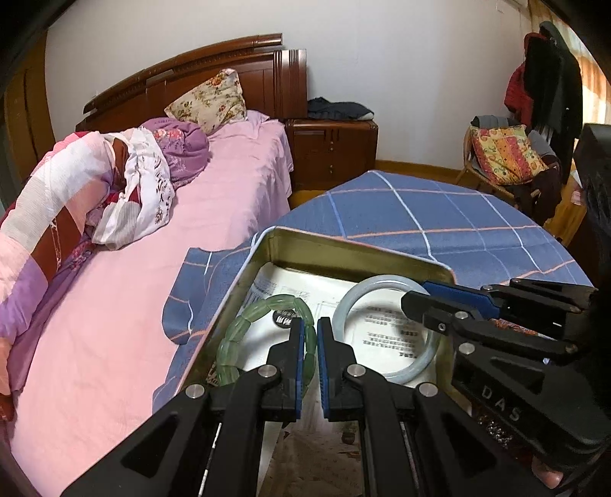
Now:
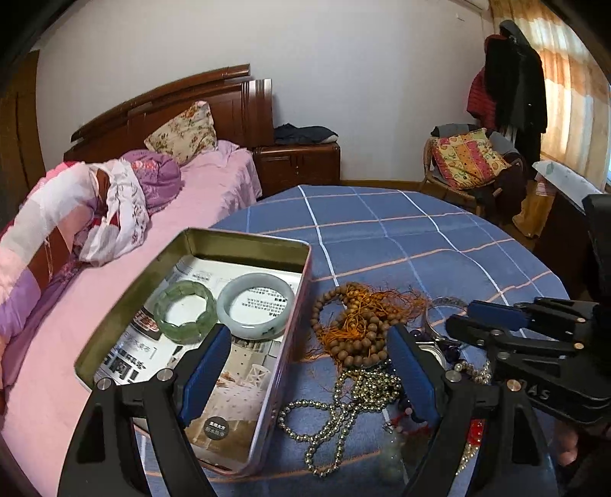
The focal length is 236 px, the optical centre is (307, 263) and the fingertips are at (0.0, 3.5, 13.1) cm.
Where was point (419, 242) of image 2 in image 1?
[513, 259]
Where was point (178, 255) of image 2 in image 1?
[255, 264]
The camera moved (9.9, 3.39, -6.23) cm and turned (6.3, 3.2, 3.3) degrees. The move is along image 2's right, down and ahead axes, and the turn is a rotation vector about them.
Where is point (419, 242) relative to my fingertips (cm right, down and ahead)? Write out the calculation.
Match in image 1: (513, 259)
Lens distortion: too large to triangulate
Estimated depth ~ 29.2 cm
Right of the camera ~ 15.0 cm
Down from the camera ~ -2.9 cm
From the fingertips = (right, down, depth) - fingertips = (15.0, -2.9, 29.2) - (0.0, 3.5, 13.1) = (15.0, -6.4, 16.1) cm
If I closed now, would that point be between the fingertips? no
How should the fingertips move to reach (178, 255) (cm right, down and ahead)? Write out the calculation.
Match in image 1: (255, 264)
Lens distortion: too large to triangulate
Estimated depth ~ 24.0 cm
Right of the camera ~ -14.8 cm
Down from the camera ~ -1.0 cm
From the fingertips = (right, down, depth) - fingertips = (-14.8, -1.0, 24.0) - (0.0, 3.5, 13.1) = (-14.8, -4.5, 10.9) cm
If I closed now, would that point be between the fingertips? no
